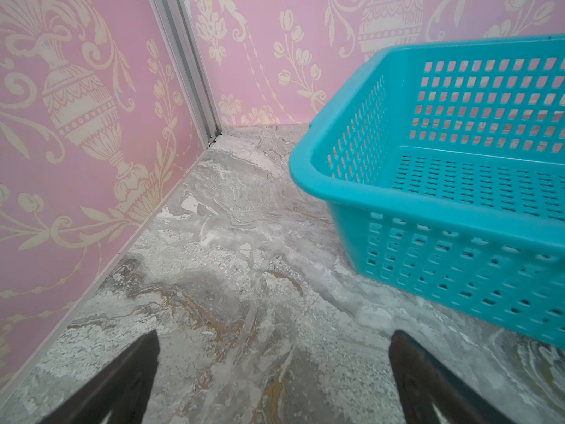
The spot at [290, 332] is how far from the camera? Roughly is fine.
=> 7 in
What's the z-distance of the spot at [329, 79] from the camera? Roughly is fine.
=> 15 in
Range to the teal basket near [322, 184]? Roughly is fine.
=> 5 in
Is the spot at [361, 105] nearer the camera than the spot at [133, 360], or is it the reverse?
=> The spot at [133, 360]
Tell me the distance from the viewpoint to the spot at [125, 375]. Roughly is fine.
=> 3 in
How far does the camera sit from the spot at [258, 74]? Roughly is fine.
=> 16 in
